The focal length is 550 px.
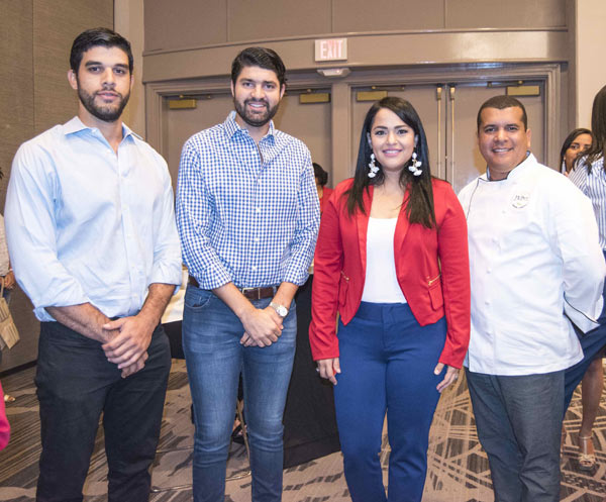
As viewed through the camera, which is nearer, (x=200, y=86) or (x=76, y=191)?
(x=76, y=191)

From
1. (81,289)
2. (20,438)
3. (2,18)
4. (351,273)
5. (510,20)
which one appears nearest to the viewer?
(81,289)

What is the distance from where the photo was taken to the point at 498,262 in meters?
1.87

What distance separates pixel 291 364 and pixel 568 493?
1.54m

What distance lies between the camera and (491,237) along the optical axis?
6.21 feet

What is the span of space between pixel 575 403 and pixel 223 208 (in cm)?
312

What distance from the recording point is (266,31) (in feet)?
20.1

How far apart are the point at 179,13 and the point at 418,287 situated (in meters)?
5.70

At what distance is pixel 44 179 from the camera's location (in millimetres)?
1573

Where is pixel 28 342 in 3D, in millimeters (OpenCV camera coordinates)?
(-2450, 821, 4891)

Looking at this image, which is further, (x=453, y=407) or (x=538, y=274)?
(x=453, y=407)

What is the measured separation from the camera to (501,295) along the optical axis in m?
1.87

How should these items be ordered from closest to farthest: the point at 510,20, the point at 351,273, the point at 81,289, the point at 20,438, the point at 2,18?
the point at 81,289 < the point at 351,273 < the point at 20,438 < the point at 2,18 < the point at 510,20

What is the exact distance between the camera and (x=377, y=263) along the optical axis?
1.86 metres

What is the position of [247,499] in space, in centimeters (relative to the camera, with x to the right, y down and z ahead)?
(-25, 115, 254)

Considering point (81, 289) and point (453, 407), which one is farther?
point (453, 407)

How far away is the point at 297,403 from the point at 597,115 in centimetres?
199

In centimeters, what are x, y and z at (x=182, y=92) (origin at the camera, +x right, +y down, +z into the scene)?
(-143, -187, 646)

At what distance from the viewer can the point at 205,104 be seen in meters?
6.66

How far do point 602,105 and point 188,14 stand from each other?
17.5 feet

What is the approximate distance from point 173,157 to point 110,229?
17.7 ft

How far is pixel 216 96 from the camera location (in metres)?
6.61

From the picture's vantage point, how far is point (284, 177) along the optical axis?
201cm
